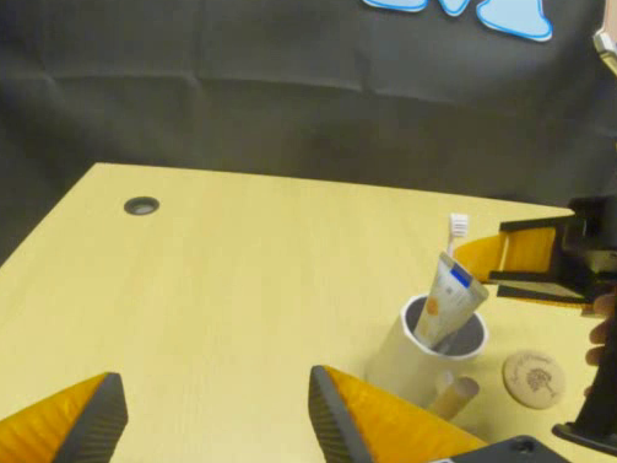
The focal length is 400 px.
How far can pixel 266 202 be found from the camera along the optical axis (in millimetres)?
656

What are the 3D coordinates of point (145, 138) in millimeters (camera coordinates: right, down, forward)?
(-323, -214, 712)

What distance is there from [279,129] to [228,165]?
130 millimetres

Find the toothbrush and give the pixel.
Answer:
(455, 229)

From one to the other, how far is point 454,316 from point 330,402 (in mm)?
181

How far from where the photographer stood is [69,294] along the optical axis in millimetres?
394

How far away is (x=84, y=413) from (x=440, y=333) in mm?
258

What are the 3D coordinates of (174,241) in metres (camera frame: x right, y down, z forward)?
(-0.186, 0.017, 0.521)

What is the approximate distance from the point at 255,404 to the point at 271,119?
0.573 meters

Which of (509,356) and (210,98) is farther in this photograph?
(210,98)

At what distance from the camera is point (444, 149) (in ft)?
2.485

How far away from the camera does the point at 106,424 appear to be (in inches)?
4.16

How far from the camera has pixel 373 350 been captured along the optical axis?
1.327 ft

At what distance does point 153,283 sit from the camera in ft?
1.443

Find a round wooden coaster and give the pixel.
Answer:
(532,378)

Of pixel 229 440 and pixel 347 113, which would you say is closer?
pixel 229 440

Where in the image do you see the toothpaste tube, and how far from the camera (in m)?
(450,301), 0.272 m

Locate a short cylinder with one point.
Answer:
(454, 399)

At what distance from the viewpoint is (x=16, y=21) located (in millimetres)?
542

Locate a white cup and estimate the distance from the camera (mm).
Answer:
[418,364], 298 mm

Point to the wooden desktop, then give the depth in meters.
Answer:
(198,318), 0.402 meters

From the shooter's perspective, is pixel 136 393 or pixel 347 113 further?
pixel 347 113

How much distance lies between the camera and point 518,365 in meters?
0.400
